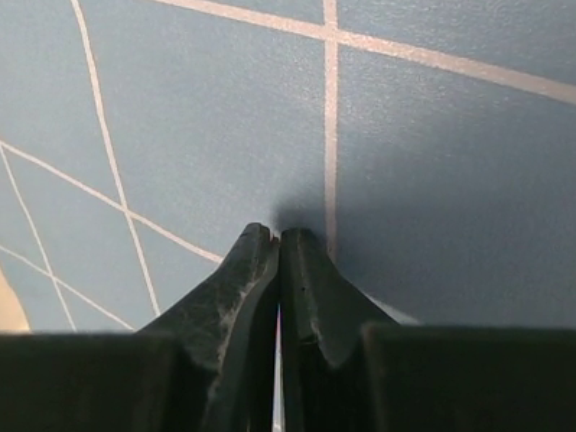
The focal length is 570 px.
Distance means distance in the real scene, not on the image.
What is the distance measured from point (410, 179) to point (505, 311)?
0.123 ft

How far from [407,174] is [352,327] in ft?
0.169

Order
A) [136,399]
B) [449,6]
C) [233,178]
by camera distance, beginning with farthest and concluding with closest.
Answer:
[233,178] > [449,6] > [136,399]

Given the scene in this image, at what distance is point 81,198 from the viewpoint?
223 mm

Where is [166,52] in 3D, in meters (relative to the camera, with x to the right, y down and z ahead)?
(-0.032, -0.043, 0.147)

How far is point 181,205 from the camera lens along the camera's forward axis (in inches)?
7.24

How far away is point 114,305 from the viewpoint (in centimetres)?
26.3

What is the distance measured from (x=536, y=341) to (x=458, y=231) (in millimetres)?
94

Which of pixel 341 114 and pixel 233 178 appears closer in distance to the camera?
pixel 341 114

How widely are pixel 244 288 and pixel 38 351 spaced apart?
0.066 metres

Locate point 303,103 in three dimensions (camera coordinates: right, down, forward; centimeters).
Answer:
(0.4, -2.6, 12.9)

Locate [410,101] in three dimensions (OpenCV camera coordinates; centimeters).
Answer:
(2.5, -2.3, 11.4)

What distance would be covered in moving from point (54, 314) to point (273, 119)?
24.0 cm

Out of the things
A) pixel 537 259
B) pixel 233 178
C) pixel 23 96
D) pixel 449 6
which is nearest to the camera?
pixel 449 6

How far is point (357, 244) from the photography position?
5.72 inches

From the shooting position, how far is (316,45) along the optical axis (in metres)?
0.118

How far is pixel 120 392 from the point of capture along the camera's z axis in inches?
1.32

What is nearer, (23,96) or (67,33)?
(67,33)

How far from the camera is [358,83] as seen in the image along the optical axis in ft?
0.386

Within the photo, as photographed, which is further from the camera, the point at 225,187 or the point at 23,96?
the point at 23,96

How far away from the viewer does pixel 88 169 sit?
0.679 feet

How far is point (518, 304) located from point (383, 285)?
0.033 metres

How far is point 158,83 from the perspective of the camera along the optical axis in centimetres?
15.6
